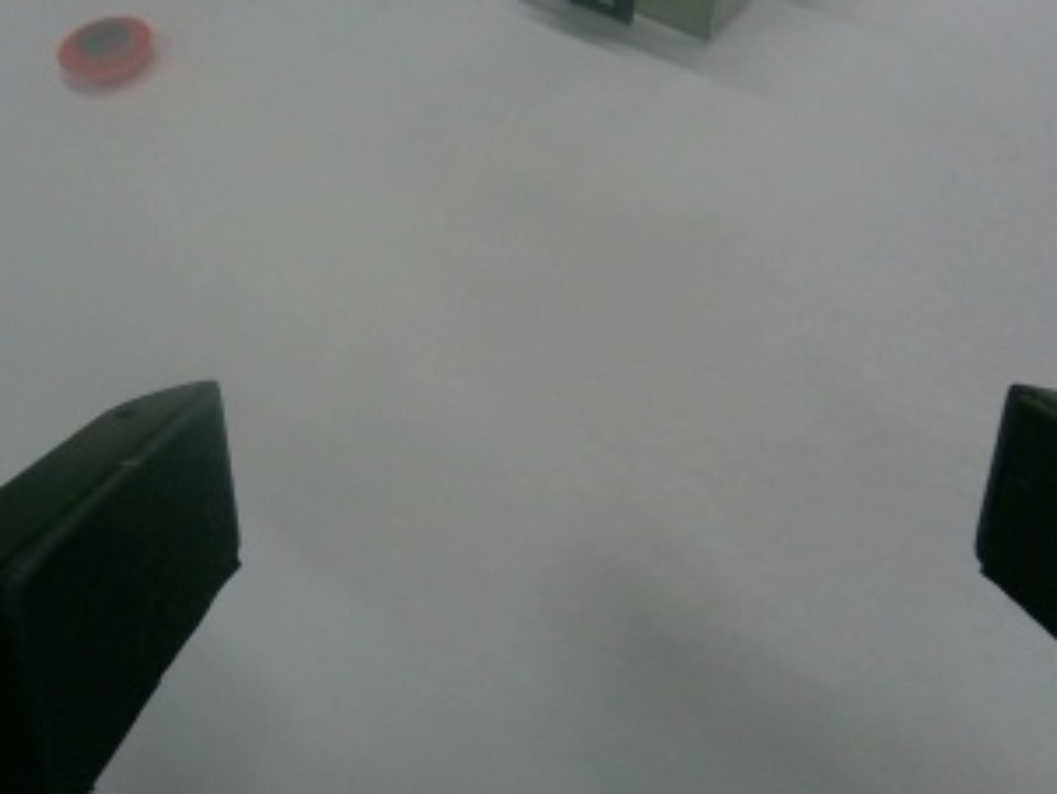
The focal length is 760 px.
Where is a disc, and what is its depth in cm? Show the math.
Position in the image: (103, 50)
Edge pixels: (60, 69), (153, 38)
Size in pixels = √((153 - 60)² + (69 - 38)²) = 98 px
True size ≈ 3.0 cm
Depth = focal length × true size / size in pixels = 760 × 3.0 / 98 = 23.3 cm
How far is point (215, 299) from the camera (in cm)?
19.5
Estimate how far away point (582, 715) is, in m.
0.142
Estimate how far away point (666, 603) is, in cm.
15.1
